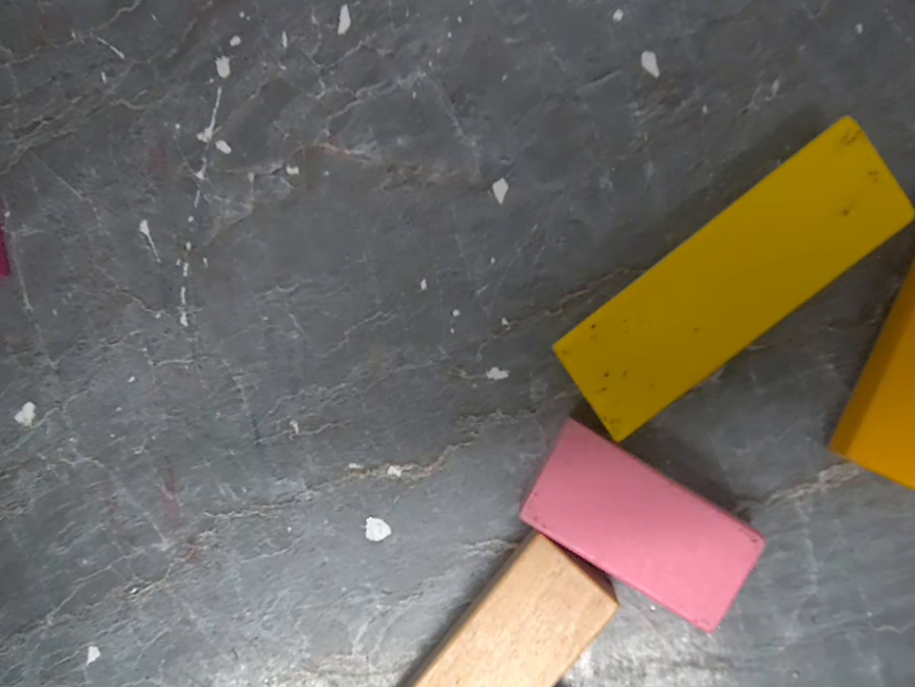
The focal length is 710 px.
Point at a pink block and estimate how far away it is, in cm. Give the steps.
Location: (608, 509)
Opposite edges: (544, 469), (741, 587)
Size in pixels = √((741 − 544)² + (587 − 469)²) = 230 px
Actual size ≈ 6.1 cm
Distance from the camera = focal length × actual size ÷ size in pixels = 710 × 6.1 ÷ 230 = 18.8 cm
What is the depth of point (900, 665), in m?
0.204
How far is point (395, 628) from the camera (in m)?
0.214
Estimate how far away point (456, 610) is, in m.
0.212
